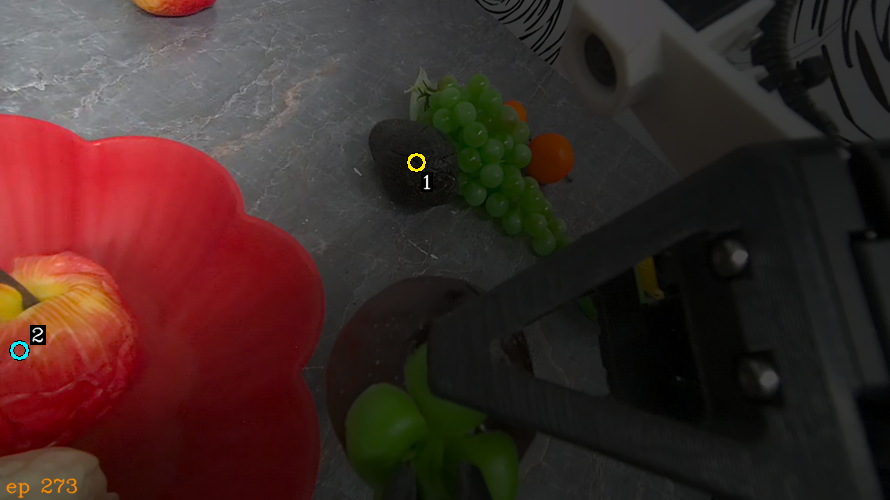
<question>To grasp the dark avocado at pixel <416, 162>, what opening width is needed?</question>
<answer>Approx. 6.2 cm.</answer>
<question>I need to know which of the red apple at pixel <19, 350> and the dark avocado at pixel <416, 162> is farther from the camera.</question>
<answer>The dark avocado.</answer>
